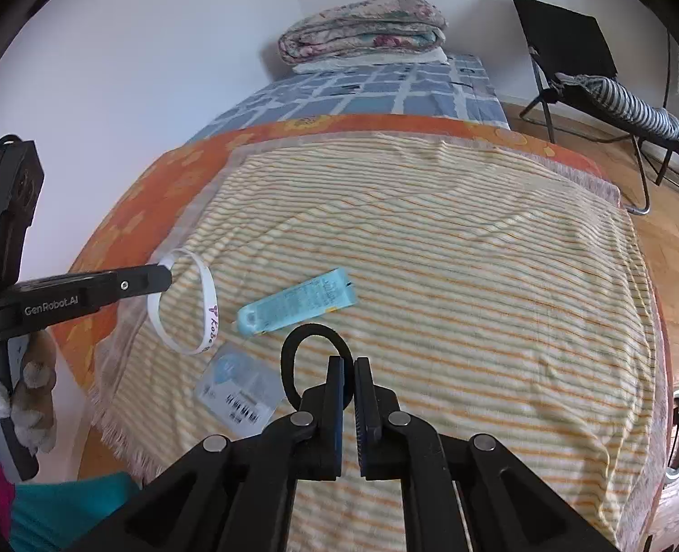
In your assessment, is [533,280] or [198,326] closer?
[533,280]

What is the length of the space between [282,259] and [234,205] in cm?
13.8

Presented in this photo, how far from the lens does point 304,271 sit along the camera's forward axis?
25.8cm

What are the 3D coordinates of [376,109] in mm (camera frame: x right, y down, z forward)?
(85, -387, 560)

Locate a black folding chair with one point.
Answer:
(580,67)

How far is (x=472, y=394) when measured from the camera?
16.6 cm

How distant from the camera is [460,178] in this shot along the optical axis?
0.296m

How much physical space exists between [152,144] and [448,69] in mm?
1092

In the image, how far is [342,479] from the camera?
0.493 ft

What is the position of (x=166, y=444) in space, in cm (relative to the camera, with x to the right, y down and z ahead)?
(-15.8, 14.9, 18.1)

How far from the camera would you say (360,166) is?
342 mm

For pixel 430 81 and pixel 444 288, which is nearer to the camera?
pixel 444 288

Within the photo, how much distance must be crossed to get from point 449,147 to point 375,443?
0.378m

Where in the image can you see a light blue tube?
(295, 304)

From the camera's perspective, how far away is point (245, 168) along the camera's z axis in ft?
1.319

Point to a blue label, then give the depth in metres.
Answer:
(239, 389), 0.199 metres

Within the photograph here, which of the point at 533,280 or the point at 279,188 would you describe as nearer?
the point at 533,280

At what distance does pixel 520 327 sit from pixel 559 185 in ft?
0.768

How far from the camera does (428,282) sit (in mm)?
226

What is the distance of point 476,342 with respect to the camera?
188 mm
